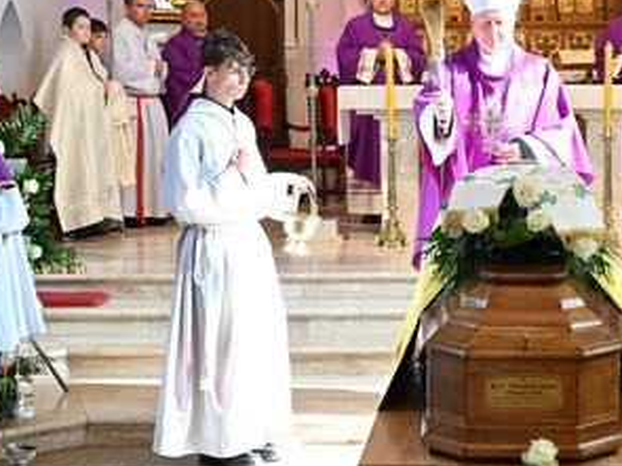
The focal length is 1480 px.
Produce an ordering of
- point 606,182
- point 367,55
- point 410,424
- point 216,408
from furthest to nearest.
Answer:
point 367,55 > point 606,182 > point 216,408 > point 410,424

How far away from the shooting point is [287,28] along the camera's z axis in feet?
54.1

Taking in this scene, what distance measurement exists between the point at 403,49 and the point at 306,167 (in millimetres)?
2171

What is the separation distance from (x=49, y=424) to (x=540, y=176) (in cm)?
358

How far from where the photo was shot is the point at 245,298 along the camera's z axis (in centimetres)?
590

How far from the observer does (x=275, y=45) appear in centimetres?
1467

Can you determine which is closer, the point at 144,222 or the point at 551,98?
the point at 551,98

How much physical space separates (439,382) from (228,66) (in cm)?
253

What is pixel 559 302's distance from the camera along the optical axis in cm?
341

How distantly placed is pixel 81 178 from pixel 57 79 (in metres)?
0.72

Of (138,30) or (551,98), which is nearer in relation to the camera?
(551,98)

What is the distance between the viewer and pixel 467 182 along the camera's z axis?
3652mm

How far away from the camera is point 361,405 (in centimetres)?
685

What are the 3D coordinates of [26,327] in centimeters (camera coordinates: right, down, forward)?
(-104, 35, 565)

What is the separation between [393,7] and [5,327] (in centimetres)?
703

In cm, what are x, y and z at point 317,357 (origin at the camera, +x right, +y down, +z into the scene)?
(4, 62, 751)

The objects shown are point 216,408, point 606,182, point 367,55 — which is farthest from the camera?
point 367,55

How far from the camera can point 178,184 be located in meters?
5.78

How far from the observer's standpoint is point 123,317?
25.7ft

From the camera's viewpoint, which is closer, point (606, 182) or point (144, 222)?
point (606, 182)

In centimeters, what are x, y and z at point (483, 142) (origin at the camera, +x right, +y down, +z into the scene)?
(78, -41, 670)

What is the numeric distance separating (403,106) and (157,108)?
2.73 meters

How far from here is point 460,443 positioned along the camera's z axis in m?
3.40
